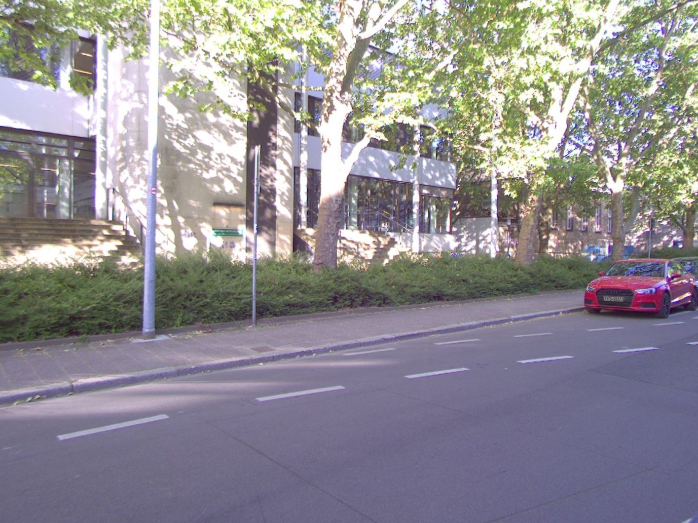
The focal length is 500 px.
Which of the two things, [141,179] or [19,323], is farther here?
[141,179]

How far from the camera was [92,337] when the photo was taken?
7439mm

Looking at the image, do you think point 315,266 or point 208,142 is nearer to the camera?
point 315,266

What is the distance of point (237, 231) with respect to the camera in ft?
59.5

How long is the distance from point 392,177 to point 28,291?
2510 centimetres

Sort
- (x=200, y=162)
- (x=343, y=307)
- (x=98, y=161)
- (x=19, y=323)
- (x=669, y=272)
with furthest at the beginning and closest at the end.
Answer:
(x=200, y=162) > (x=98, y=161) > (x=669, y=272) > (x=343, y=307) > (x=19, y=323)

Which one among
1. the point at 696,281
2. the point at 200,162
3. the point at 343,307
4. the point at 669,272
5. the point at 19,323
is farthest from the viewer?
the point at 200,162

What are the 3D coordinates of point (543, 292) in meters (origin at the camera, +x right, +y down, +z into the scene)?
(6.29, 0.98, 16.70)

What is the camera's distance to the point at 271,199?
62.6ft

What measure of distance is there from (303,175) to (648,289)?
43.8 ft

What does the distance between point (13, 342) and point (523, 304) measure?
38.4 feet

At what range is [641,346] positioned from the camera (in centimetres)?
837

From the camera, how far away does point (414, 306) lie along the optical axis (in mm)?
12504

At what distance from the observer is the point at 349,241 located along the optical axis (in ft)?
69.2

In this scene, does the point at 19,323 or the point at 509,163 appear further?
the point at 509,163

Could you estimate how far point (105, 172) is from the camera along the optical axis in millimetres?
15864

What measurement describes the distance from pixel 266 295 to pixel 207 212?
852 cm

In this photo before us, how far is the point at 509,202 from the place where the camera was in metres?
41.4

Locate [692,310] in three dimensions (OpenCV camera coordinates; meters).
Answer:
(8.93, 1.22, 13.63)

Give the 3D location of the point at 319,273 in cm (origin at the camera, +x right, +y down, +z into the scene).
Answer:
(-68, 26, 1119)

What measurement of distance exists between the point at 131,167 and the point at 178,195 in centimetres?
173

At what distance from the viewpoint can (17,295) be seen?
7.69m

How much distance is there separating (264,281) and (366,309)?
2.45m
